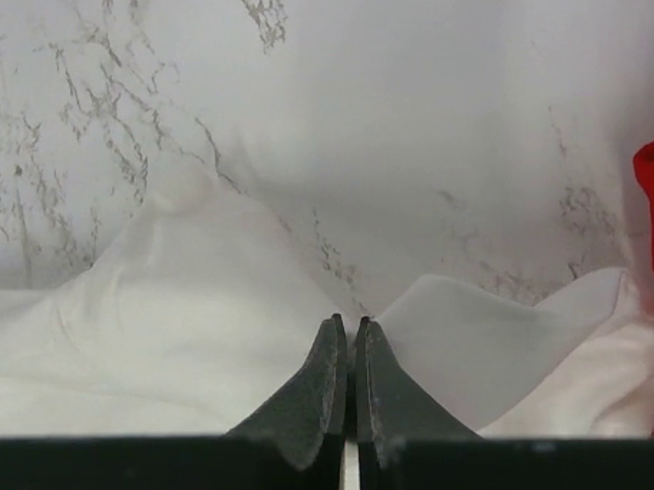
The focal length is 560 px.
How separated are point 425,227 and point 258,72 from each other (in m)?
0.104

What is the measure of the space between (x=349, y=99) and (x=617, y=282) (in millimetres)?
133

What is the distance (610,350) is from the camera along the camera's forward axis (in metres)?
0.210

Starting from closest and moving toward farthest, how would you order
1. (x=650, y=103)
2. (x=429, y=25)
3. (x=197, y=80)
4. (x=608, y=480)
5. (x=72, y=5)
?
1. (x=608, y=480)
2. (x=650, y=103)
3. (x=429, y=25)
4. (x=197, y=80)
5. (x=72, y=5)

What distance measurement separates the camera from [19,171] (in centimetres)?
30.2

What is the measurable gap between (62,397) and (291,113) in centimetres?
18.7

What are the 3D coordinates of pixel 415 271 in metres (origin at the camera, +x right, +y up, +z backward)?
(0.038, -0.011, -0.239)

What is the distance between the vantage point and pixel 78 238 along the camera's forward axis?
292 millimetres

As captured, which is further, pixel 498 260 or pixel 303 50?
pixel 303 50

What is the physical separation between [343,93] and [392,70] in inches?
0.92

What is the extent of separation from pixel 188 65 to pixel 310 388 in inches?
8.41

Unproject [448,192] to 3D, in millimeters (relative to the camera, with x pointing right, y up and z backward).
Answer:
(51, 22, -234)

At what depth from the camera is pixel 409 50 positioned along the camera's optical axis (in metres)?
0.238

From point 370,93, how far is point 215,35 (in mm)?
80

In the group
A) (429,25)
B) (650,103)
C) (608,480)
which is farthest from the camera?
(429,25)

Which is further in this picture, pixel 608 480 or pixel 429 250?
pixel 429 250

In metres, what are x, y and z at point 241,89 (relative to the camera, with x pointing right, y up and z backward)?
(-0.039, 0.072, -0.262)

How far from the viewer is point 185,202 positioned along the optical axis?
0.859 feet

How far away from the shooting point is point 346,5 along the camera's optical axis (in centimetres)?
24.5

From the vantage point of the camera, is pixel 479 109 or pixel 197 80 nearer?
pixel 479 109

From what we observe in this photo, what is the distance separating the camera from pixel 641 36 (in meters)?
0.210

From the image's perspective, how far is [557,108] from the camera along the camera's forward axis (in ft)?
0.722

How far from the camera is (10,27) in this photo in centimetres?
30.1
